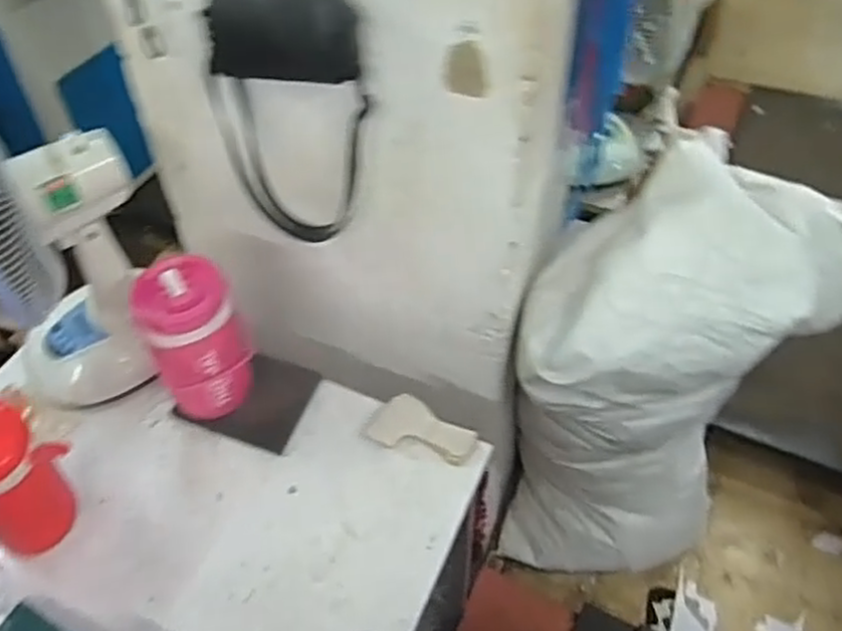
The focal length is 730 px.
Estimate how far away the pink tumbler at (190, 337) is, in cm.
114.8
